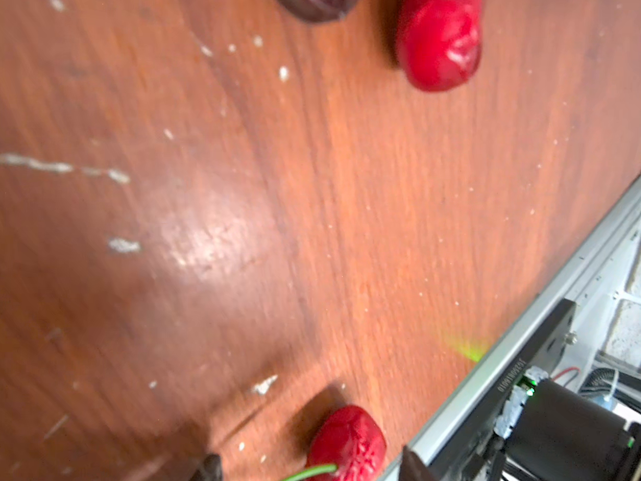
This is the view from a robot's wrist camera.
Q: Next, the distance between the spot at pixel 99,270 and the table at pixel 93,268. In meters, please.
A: 0.001 meters.
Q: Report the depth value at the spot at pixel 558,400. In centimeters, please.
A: 23.6 centimeters.
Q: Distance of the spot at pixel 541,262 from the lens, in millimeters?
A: 239 millimeters.
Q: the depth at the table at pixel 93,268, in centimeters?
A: 6.4 centimeters.
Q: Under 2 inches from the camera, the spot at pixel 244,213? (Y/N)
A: N.
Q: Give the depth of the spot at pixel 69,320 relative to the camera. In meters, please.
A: 0.063 meters.
